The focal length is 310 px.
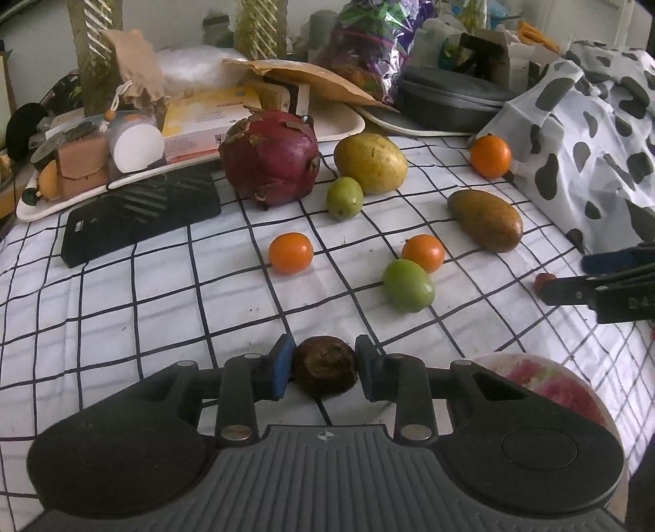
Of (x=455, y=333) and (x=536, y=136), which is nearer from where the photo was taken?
(x=455, y=333)

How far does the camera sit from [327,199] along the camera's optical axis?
231mm

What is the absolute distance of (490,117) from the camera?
32.7 centimetres

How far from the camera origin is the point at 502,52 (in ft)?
1.190

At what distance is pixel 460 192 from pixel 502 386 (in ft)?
0.701

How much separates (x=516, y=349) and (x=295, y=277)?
0.162 meters

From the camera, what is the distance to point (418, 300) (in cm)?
18.0

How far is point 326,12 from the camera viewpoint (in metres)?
0.583

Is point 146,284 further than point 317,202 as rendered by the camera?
No

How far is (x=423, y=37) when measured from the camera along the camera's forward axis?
1.448ft

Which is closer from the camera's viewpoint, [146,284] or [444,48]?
[146,284]

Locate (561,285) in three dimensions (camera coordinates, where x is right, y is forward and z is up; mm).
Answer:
(149, 149, -9)

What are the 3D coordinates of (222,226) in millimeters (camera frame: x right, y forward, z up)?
(-79, 223, 35)

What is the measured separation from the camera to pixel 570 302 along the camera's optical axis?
0.142 meters

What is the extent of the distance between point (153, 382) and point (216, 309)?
102 millimetres

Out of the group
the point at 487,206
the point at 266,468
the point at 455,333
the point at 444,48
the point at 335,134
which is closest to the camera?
the point at 266,468

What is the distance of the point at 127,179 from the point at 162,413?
0.251 m

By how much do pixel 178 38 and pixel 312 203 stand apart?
2.489ft

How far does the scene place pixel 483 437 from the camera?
0.175ft

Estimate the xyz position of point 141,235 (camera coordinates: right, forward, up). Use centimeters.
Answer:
(-14.4, 20.6, 2.8)

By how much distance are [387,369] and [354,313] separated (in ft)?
0.276

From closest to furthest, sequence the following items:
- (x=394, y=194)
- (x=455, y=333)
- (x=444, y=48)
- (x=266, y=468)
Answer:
(x=266, y=468), (x=455, y=333), (x=394, y=194), (x=444, y=48)

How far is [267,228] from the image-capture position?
22.6 cm
